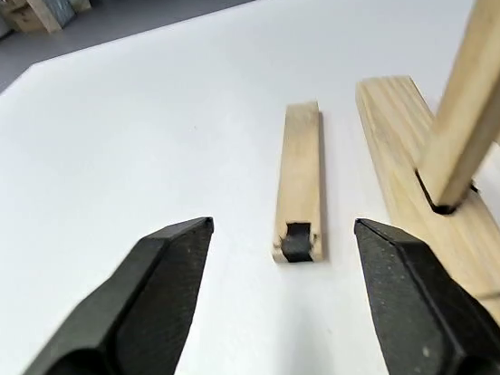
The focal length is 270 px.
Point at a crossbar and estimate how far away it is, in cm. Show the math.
Position in the image: (300, 178)
Edges: (279, 182), (322, 181)
Apparent span = √((322 − 279)² + (182 − 181)²) = 43 px
Physical span ≈ 2.6 cm
Depth = focal length × physical span ÷ apparent span = 270 × 2.6 ÷ 43 = 16.3 cm
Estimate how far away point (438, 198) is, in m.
0.119
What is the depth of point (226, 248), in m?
0.155
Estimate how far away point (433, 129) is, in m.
0.119
